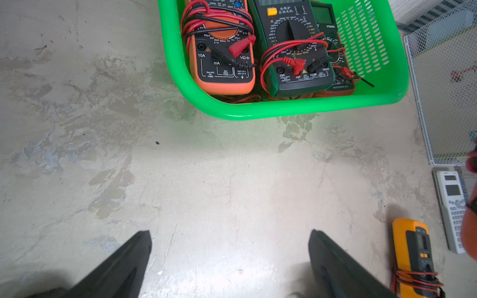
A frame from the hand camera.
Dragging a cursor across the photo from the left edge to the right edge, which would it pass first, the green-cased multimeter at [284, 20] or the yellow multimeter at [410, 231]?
the green-cased multimeter
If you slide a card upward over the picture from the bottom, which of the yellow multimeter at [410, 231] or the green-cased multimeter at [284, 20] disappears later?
the green-cased multimeter
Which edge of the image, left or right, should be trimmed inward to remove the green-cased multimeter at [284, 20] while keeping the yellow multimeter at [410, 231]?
left
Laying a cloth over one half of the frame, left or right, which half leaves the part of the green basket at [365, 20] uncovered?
left
